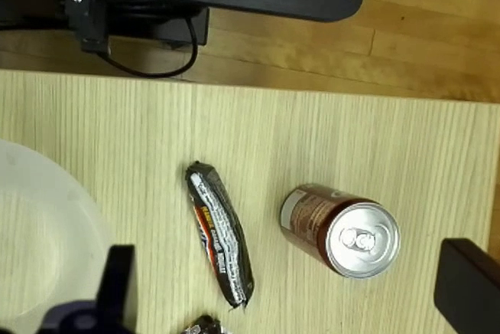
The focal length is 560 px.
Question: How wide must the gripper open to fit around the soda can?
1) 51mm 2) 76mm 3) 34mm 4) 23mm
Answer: 1

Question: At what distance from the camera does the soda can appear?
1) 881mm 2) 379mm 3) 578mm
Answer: 2

